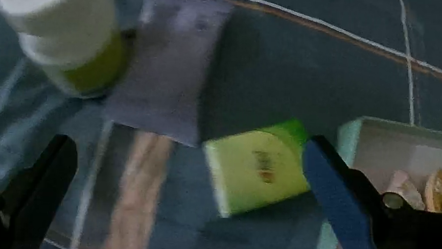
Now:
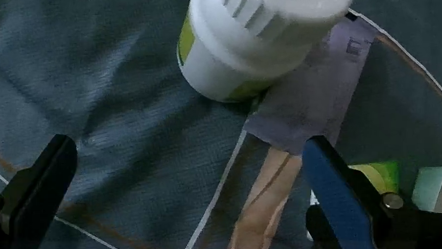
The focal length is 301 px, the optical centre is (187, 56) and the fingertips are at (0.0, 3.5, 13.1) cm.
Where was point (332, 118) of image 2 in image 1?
[184, 92]
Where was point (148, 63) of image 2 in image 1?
[33, 81]
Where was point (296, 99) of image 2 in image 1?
[141, 83]
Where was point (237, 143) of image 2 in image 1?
[103, 130]
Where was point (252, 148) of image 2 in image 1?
[119, 133]
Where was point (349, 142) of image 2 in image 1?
[221, 113]
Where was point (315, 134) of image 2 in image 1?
[169, 111]
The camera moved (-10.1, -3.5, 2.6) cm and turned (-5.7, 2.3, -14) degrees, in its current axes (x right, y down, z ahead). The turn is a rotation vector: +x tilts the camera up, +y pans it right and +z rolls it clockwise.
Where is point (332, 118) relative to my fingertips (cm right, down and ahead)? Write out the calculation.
Same point in image 1: (184, 92)
Lens distortion: too large to triangulate
Depth by eye: about 16.7 cm
Right of the camera: about 8.9 cm
Down from the camera: about 3.8 cm
Offset = (right, down, depth) - fingertips = (8.9, 3.8, 16.7) - (0.0, 3.5, 13.1) = (8.9, 0.3, 3.6) cm
If I closed now, would that point be between the fingertips? no
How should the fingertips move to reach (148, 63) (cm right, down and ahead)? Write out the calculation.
Same point in image 1: (33, 81)
Lens distortion: too large to triangulate
Depth by eye: about 17.0 cm
Right of the camera = (x - centre x) * depth / focal length = (148 - 187) * 17.0 / 301 = -2.2 cm
Down from the camera = (y - centre y) * depth / focal length = (63 - 56) * 17.0 / 301 = 0.4 cm
Offset = (right, down, depth) - fingertips = (-2.2, 0.4, 17.0) - (0.0, 3.5, 13.1) = (-2.2, -3.1, 3.9) cm
If I closed now, would that point be between the fingertips? no
